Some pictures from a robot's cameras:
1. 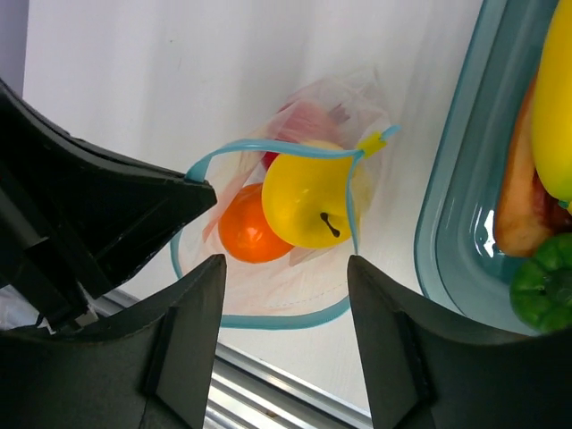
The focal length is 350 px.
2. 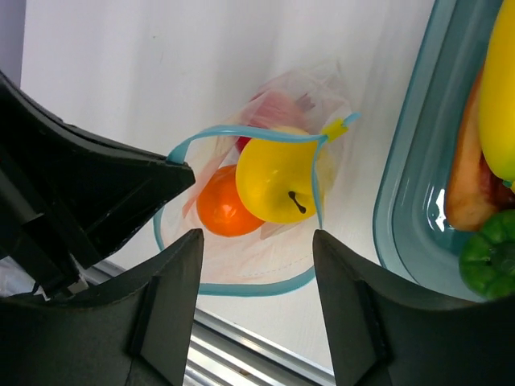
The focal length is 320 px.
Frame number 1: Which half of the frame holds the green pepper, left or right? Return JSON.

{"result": "right"}

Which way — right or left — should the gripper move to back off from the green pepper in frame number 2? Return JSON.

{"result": "left"}

